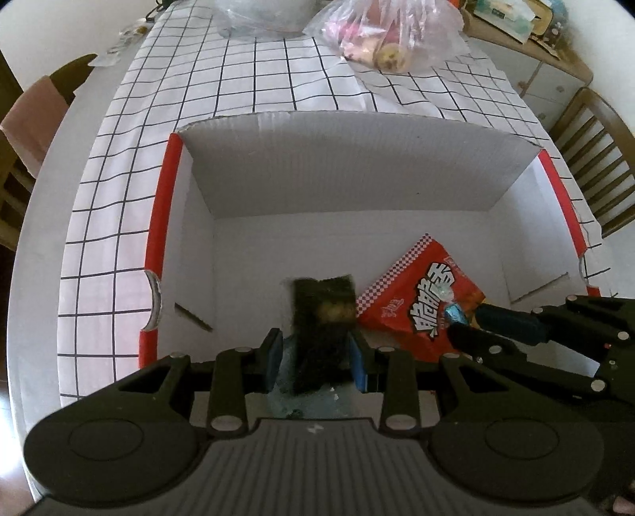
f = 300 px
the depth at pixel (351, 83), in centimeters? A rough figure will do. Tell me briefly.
Pixel (351, 83) appears at a camera distance of 32 cm.

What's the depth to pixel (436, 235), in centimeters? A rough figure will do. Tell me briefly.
The depth of pixel (436, 235) is 26 cm.

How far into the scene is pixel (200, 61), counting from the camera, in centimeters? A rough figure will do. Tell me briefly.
From the viewpoint of this photo, pixel (200, 61) is 35 cm away.

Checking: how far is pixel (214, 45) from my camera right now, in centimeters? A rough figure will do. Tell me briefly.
Pixel (214, 45) has a depth from the camera of 37 cm.

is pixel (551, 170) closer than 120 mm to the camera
nope

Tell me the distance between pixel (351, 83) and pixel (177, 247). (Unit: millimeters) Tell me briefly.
Taking depth into account, pixel (351, 83) and pixel (177, 247) are 297 mm apart.

